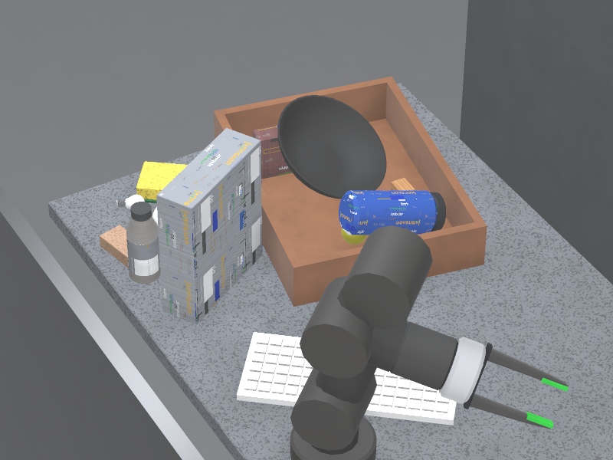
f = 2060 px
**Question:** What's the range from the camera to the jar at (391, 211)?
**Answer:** About 3.04 metres

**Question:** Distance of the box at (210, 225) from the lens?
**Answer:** About 2.90 metres

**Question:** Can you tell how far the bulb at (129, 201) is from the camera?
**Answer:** About 3.15 metres

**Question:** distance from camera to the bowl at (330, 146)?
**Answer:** About 3.20 metres

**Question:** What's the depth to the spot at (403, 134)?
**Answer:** About 3.28 metres

